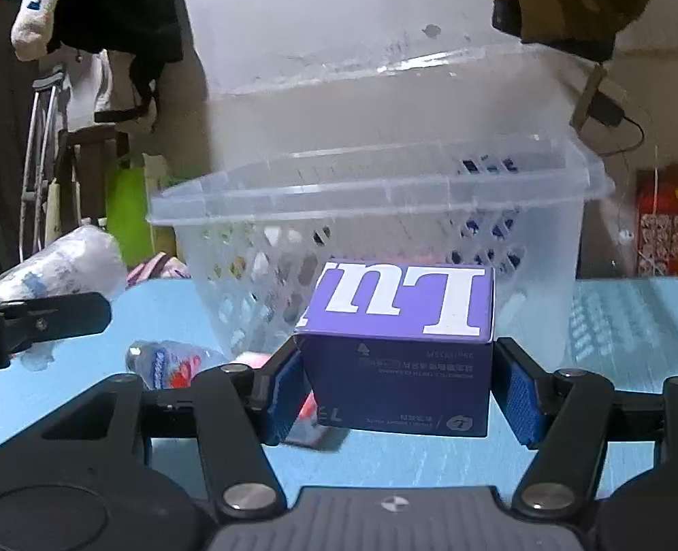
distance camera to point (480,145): 0.390 m
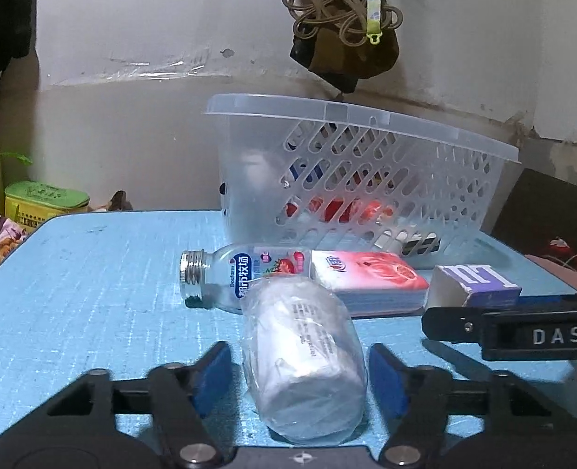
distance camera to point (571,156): 0.931 m
